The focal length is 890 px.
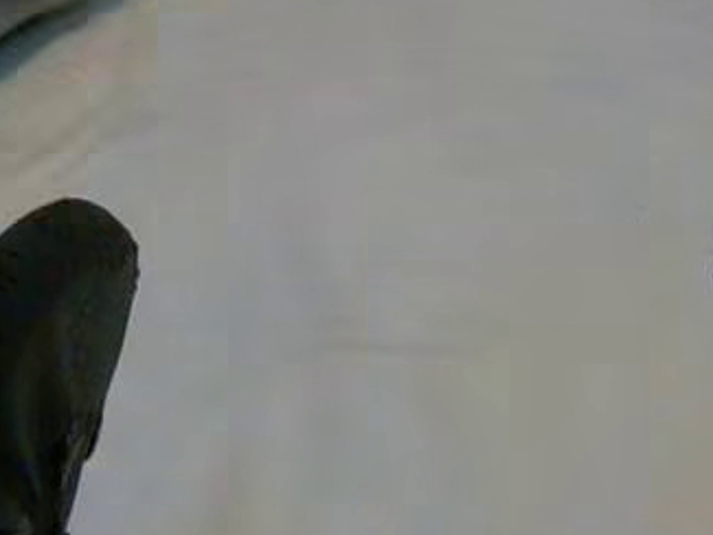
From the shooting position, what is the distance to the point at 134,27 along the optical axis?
0.45 m

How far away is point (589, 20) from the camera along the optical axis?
1.174 feet

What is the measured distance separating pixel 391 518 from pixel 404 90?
0.18 m

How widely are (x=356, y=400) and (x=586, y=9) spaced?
0.20 meters

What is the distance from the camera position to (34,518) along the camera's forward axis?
75 millimetres

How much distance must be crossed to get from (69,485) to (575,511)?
0.16m

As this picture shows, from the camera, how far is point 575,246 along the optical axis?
0.908ft

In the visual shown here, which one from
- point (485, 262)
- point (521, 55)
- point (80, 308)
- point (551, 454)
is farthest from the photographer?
point (521, 55)

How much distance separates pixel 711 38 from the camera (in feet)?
1.09

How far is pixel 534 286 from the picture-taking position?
27.1 cm

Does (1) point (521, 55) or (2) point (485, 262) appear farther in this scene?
(1) point (521, 55)

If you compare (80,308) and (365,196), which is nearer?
(80,308)

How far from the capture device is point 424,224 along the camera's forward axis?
0.986 feet

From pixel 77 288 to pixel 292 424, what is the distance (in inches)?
7.03

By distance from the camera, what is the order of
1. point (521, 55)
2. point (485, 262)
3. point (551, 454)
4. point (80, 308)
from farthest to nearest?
point (521, 55) > point (485, 262) > point (551, 454) > point (80, 308)

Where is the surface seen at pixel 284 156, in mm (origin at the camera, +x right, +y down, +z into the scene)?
(-29, -43, 343)

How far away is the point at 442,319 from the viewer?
0.891 feet

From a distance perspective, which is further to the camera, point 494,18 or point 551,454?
point 494,18

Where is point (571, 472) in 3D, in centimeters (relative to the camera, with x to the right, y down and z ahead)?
(5.4, 5.2, 22.8)

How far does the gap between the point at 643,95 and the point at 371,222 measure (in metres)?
0.11

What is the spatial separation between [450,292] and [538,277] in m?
0.03

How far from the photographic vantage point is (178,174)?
0.35 metres

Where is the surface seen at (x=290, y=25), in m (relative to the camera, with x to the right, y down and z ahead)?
(-0.032, -0.115, 0.410)
